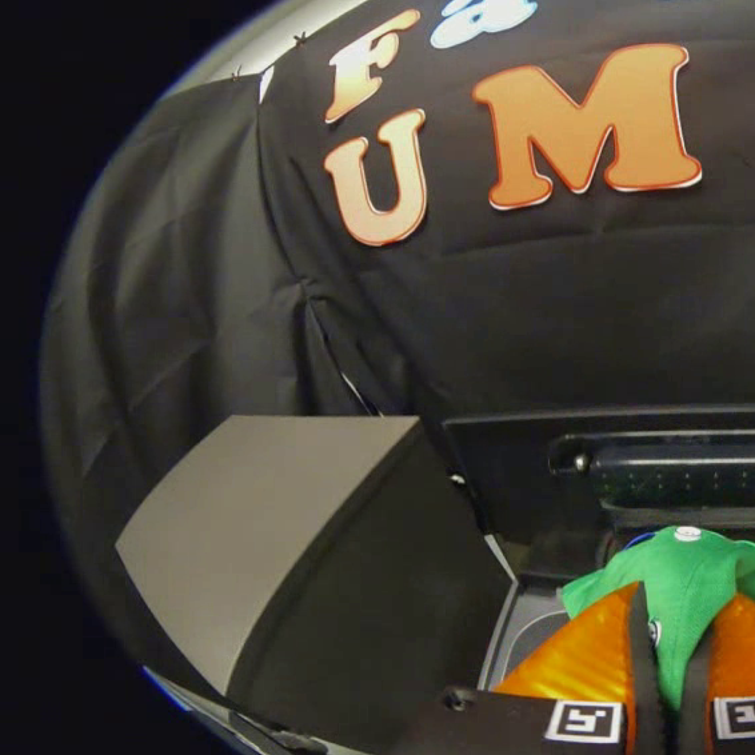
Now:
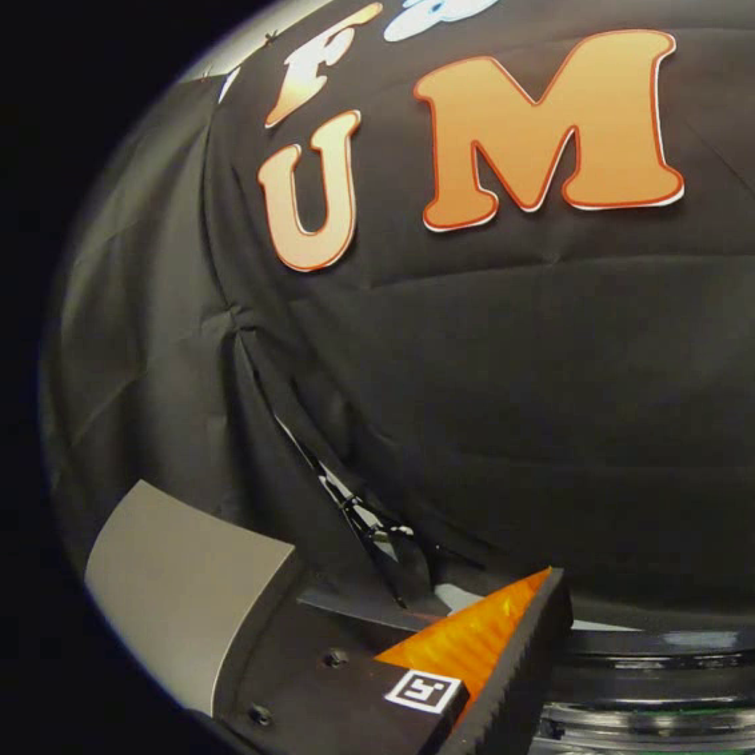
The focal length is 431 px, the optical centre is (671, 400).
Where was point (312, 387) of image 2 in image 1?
[377, 347]
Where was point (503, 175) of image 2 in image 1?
[555, 163]
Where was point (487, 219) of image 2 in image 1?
[543, 199]
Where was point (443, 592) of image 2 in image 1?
[491, 541]
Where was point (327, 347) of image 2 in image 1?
[395, 310]
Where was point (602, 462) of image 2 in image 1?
[639, 401]
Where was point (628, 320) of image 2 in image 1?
[661, 279]
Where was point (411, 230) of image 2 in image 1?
[478, 208]
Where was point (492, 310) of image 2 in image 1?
[548, 272]
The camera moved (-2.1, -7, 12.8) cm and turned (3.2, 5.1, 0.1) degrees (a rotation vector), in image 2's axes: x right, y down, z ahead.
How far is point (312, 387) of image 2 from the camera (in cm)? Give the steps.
In image 1: (377, 347)
Lens distortion: too large to triangulate
Estimated depth ≈ 69.3 cm
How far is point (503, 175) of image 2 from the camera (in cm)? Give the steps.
In image 1: (555, 163)
Lens distortion: too large to triangulate
Estimated depth ≈ 46.7 cm
